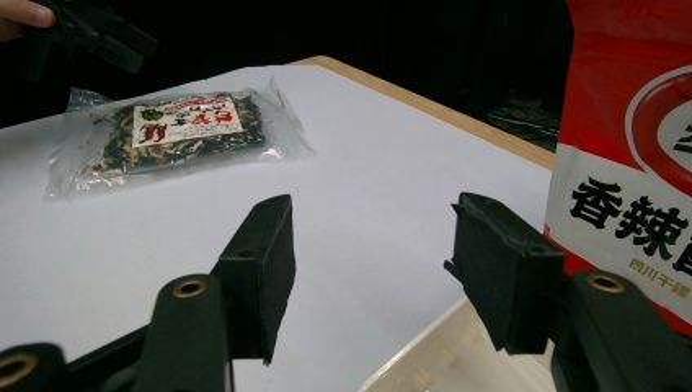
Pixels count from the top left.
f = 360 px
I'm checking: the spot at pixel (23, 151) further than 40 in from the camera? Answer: nope
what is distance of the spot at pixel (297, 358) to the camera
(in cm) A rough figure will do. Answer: Looks like 23 cm.
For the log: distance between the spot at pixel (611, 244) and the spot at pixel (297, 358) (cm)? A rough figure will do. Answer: About 20 cm apart.
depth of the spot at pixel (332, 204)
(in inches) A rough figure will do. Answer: 14 in from the camera.
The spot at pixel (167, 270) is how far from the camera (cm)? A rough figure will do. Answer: 29 cm or so.
